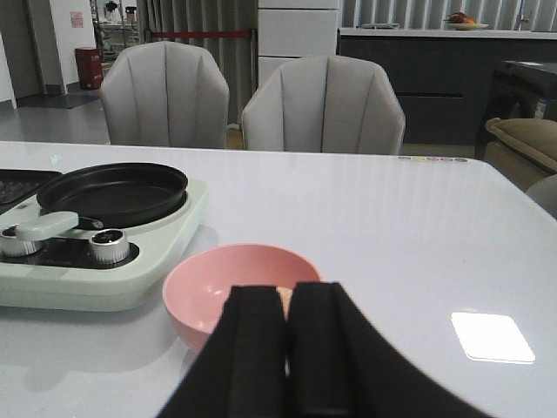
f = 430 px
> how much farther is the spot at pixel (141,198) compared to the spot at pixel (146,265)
14.7 centimetres
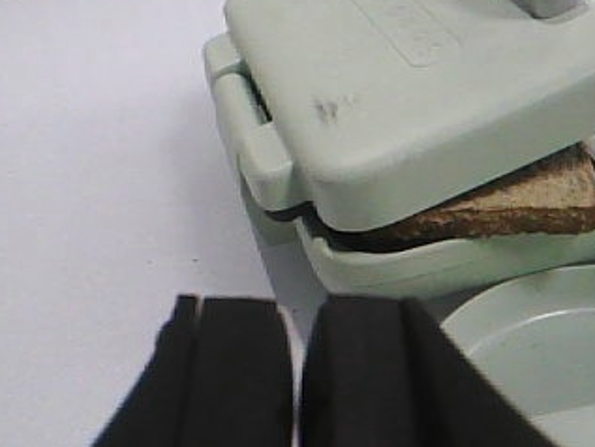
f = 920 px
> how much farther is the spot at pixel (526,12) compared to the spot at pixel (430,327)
32.6 centimetres
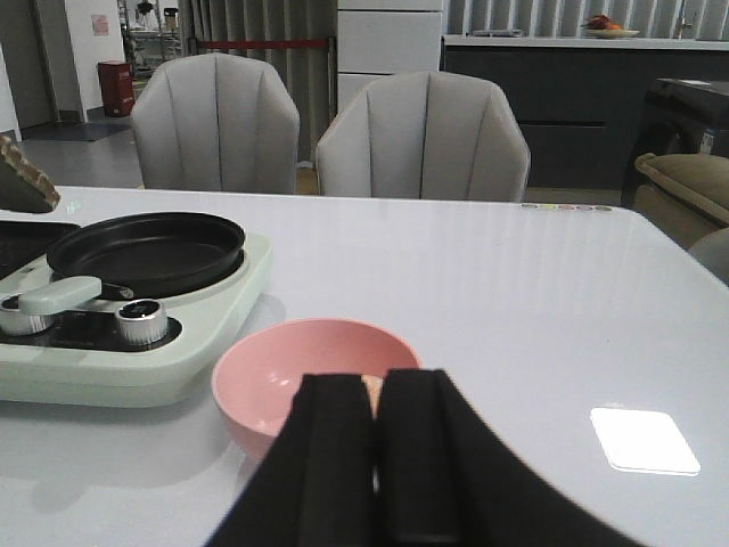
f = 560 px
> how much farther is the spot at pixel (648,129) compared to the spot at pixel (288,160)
29.7 centimetres
